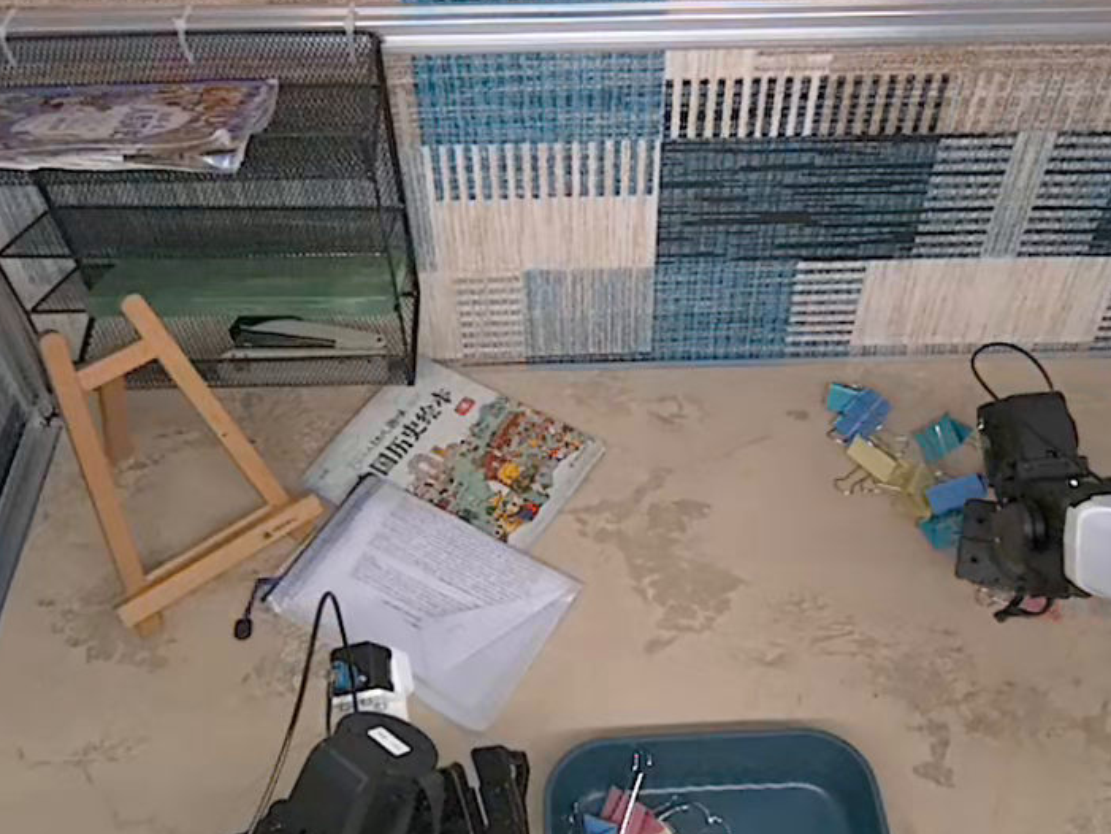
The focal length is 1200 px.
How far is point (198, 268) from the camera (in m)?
1.120
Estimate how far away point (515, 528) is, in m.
1.098
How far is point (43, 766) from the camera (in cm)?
96.0
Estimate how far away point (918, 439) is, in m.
1.153
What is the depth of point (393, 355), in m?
1.080
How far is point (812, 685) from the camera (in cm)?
100.2
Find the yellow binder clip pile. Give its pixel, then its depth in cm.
(872, 468), 113.3 cm
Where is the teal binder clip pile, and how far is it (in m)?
(945, 433), 1.106 m
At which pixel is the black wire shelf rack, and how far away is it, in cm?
(303, 244), 113.9 cm
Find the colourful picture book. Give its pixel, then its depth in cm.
(506, 463), 113.9 cm
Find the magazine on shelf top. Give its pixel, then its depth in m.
(209, 124), 0.883 m
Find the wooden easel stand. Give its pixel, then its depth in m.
(286, 517), 1.050 m
